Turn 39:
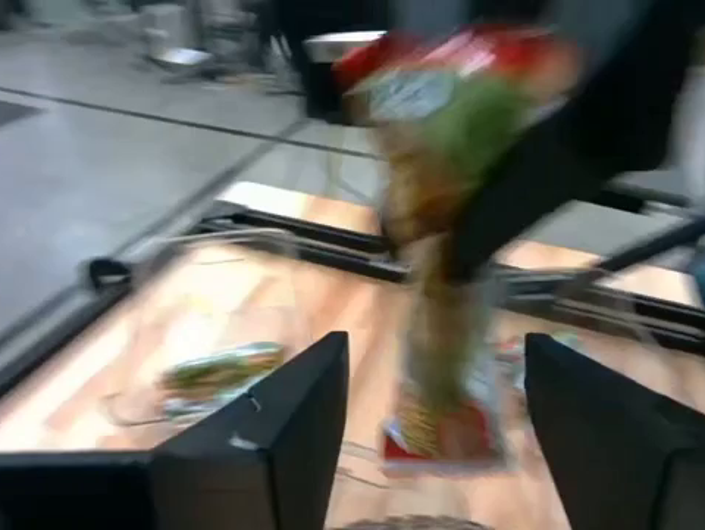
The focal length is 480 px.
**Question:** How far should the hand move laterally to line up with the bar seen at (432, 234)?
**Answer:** 0.002 metres to the left

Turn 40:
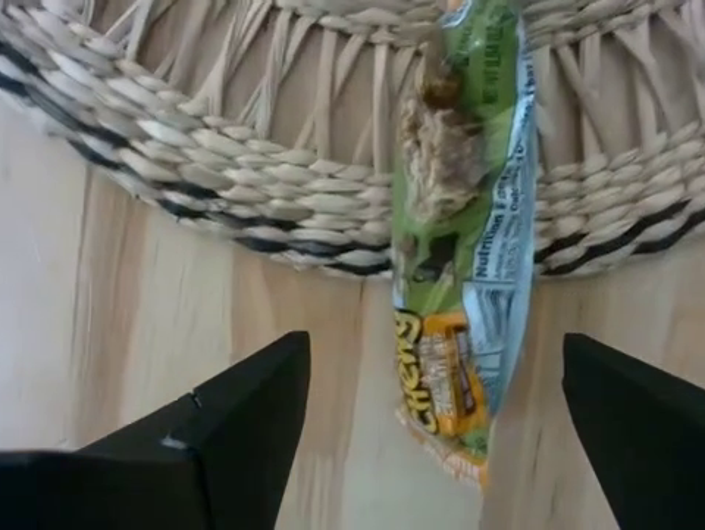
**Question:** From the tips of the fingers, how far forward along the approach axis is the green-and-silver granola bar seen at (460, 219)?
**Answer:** 0.014 metres

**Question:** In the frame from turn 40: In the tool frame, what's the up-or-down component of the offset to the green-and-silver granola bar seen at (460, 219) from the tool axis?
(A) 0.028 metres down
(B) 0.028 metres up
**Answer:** B

